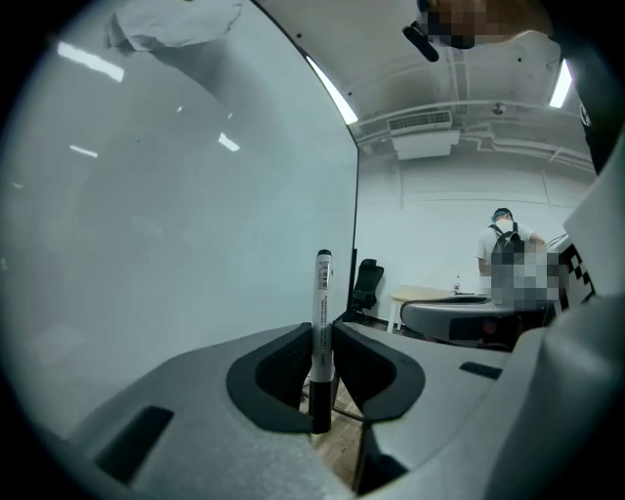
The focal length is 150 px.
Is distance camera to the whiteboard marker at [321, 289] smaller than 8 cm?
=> No.
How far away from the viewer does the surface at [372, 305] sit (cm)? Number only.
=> 203.8
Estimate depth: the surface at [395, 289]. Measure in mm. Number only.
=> 2118
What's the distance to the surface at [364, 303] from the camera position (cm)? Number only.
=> 200.6
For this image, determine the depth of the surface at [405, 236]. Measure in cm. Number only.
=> 212.5
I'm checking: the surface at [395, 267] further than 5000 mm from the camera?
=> No.
